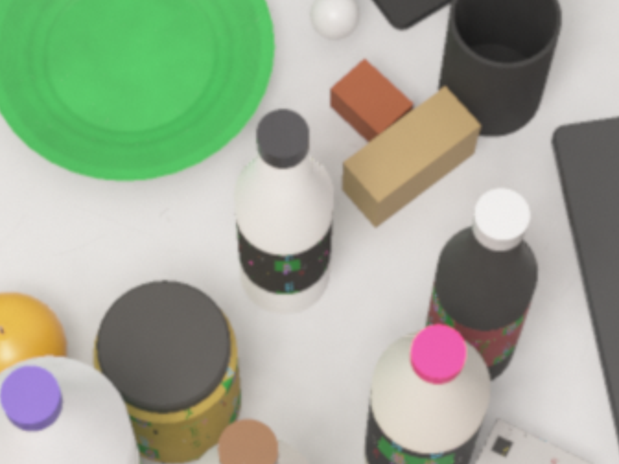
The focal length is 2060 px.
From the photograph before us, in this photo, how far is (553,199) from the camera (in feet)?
4.544

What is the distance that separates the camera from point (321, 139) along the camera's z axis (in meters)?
1.400

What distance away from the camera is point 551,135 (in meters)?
1.402

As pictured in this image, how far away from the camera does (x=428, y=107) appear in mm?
1356

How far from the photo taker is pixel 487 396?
1175 millimetres

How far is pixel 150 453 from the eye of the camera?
129.6cm

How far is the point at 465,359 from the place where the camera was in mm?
1117

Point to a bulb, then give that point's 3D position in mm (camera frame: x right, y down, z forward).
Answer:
(336, 4), at (18, -154, 1398)

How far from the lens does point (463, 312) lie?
1211 mm

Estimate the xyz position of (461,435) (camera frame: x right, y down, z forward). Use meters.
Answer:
(0.086, 0.115, 1.170)
